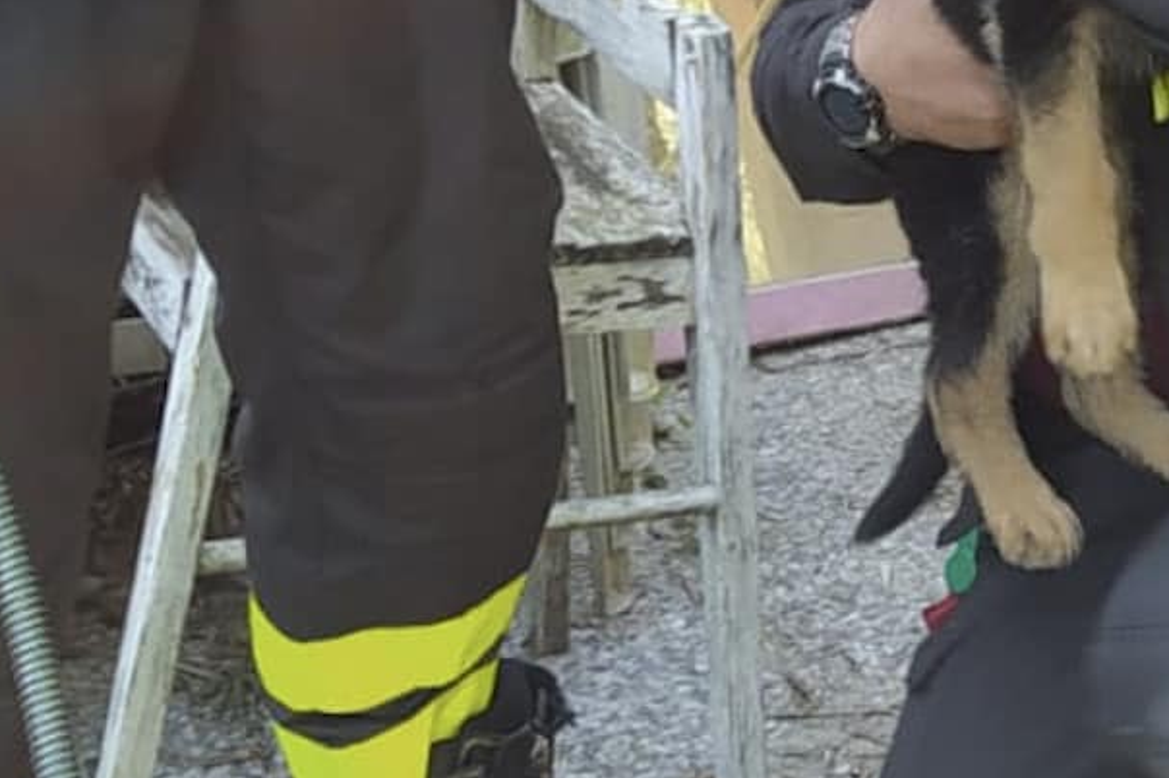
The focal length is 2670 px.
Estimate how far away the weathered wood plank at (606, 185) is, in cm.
280.3
